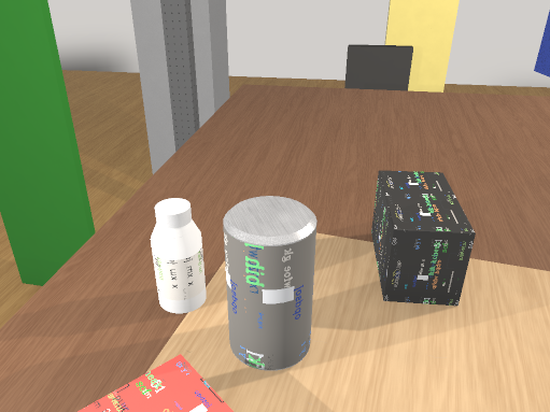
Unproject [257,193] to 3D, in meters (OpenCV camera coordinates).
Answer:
(-0.023, -0.017, 0.640)

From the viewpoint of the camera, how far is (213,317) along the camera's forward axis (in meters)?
0.421

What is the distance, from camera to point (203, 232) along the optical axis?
55.0cm

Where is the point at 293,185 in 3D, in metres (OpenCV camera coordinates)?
(0.025, -0.028, 0.660)

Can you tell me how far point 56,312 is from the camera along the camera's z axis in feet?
1.398

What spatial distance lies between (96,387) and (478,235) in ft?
1.395

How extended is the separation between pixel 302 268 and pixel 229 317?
7.8 centimetres

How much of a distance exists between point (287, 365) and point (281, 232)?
0.378 ft

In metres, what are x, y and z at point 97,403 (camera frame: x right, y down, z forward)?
(-0.114, 0.127, 0.301)

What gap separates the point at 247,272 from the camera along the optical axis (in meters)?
0.325

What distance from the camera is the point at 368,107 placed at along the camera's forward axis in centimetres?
98.0

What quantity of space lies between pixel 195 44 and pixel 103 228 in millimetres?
1800

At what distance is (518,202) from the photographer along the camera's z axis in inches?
24.35

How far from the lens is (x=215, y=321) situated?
0.418 metres

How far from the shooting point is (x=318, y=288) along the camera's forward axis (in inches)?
18.08

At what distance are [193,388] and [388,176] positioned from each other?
0.292 metres

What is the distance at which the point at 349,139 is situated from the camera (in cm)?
81.8

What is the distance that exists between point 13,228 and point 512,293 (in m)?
1.720
